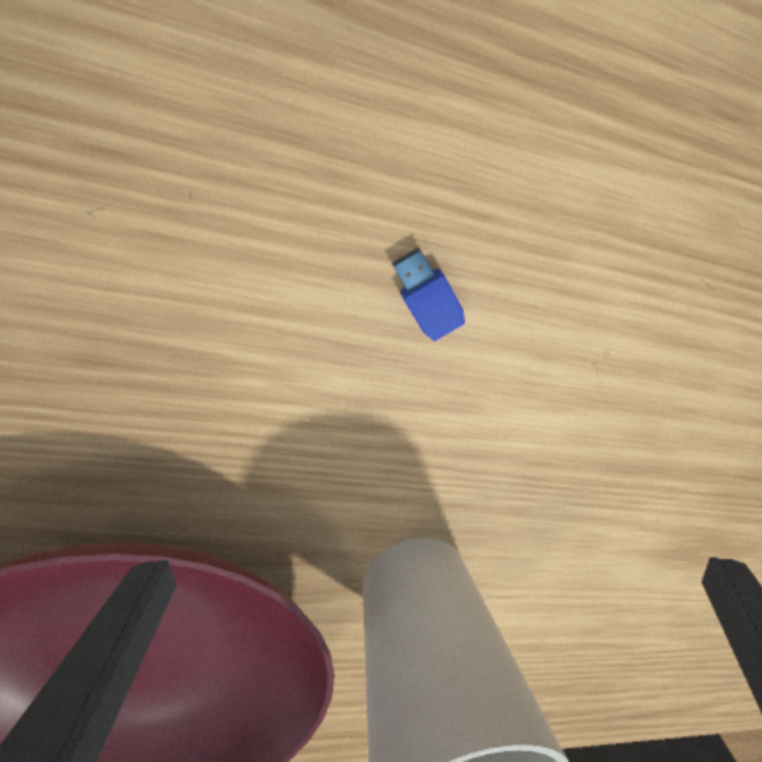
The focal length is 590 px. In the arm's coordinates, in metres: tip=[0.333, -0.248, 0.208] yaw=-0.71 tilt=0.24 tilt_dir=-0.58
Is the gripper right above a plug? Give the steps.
Plug: pixel (429, 296)
Where the gripper would land: (349, 285)
Error right in the picture ≈ 0.029 m
Error up in the picture ≈ -0.003 m
Picture right, in the arm's axes = (cos(yaw), sin(yaw)) = (cos(-0.71), sin(-0.71)) = (0.758, -0.652)
Picture up, in the arm's axes = (-sin(yaw), cos(yaw)) = (0.652, 0.758)
Move = error right × picture right + error up × picture up = 0.029 × (0.758, -0.652) + (-0.003) × (0.652, 0.758) = (0.020, -0.021) m
New position = tip + move = (0.333, -0.248) + (0.020, -0.021) = (0.353, -0.269) m
Distance to move = √(0.020² + (-0.021)²) = 0.029 m
Lined up (within 0.02 m)? 0.029 ≥ 0.02, so no
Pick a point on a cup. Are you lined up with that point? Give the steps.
Cup: pixel (442, 667)
Where the gripper would land: (349, 285)
Error right in the picture ≈ 0.017 m
Error up in the picture ≈ -0.129 m
Picture right, in the arm's axes = (cos(yaw), sin(yaw)) = (cos(-0.71), sin(-0.71)) = (0.758, -0.652)
Picture up, in the arm's axes = (-sin(yaw), cos(yaw)) = (0.652, 0.758)
Move = error right × picture right + error up × picture up = 0.017 × (0.758, -0.652) + (-0.129) × (0.652, 0.758) = (-0.071, -0.109) m
New position = tip + move = (0.333, -0.248) + (-0.071, -0.109) = (0.262, -0.357) m
Distance to move = √((-0.071)² + (-0.109)²) = 0.130 m
Lined up (within 0.02 m)? 0.130 ≥ 0.02, so no
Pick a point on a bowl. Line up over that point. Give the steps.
Bowl: pixel (188, 683)
Where the gripper would land: (349, 285)
Error right in the picture ≈ -0.098 m
Error up in the picture ≈ -0.204 m
Picture right, in the arm's axes = (cos(yaw), sin(yaw)) = (cos(-0.71), sin(-0.71)) = (0.758, -0.652)
Picture up, in the arm's axes = (-sin(yaw), cos(yaw)) = (0.652, 0.758)
Move = error right × picture right + error up × picture up = -0.098 × (0.758, -0.652) + (-0.204) × (0.652, 0.758) = (-0.207, -0.091) m
New position = tip + move = (0.333, -0.248) + (-0.207, -0.091) = (0.126, -0.339) m
Distance to move = √((-0.207)² + (-0.091)²) = 0.226 m
Lined up already (within 0.02 m)? 0.226 ≥ 0.02, so no
